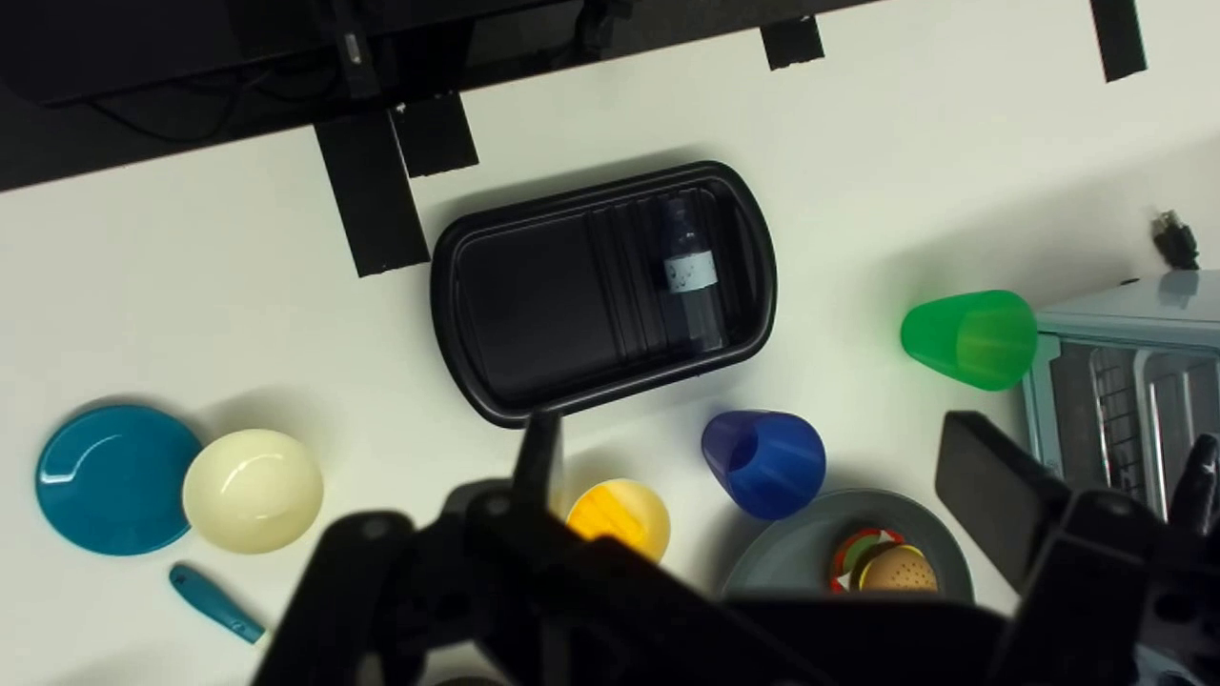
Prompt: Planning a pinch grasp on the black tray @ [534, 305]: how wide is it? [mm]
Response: 153 mm

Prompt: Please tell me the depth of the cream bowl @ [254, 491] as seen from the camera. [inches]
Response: 18 in

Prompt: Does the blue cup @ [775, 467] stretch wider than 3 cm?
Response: Yes

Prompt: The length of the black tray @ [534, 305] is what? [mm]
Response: 258 mm

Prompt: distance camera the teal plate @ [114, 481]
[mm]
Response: 452 mm

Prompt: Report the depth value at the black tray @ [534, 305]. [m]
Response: 0.51 m

